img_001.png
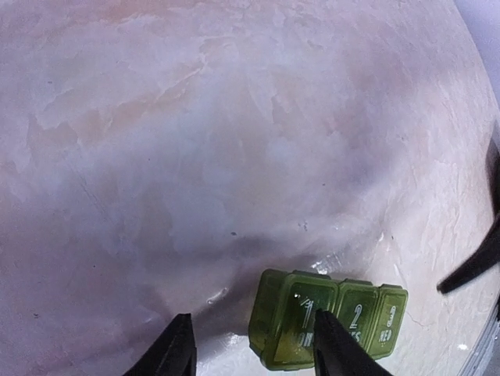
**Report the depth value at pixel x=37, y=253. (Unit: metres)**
0.080 m

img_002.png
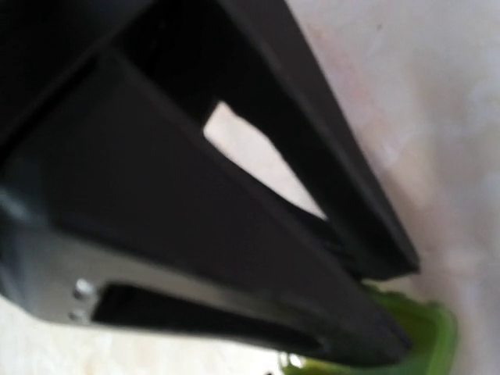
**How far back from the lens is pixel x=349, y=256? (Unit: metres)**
0.092 m

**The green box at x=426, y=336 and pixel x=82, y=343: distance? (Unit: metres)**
0.165 m

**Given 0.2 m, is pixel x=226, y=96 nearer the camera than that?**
yes

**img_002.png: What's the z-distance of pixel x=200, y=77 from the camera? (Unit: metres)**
0.072 m

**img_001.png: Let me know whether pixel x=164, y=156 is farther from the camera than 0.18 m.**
no

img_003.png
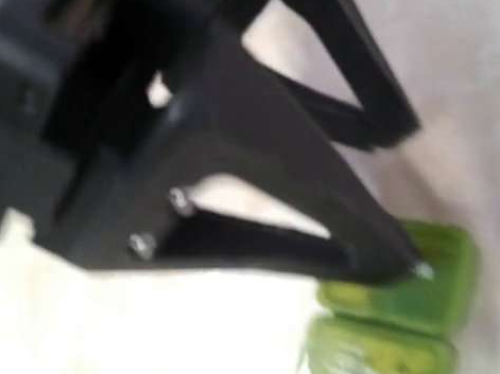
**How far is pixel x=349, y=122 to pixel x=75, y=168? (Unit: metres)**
0.097 m

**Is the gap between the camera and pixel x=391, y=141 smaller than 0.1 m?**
no

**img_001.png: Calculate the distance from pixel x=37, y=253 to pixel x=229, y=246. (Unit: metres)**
0.079 m

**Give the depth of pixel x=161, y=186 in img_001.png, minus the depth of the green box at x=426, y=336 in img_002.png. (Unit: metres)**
0.026 m

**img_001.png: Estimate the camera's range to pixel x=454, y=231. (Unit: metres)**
0.208 m

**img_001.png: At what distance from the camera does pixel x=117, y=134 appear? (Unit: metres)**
0.098 m

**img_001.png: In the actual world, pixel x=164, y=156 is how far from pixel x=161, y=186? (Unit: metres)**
0.012 m

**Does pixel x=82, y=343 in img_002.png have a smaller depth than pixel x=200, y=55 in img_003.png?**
no

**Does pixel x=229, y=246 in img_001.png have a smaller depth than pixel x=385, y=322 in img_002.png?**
no

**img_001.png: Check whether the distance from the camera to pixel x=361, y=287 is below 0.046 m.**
no

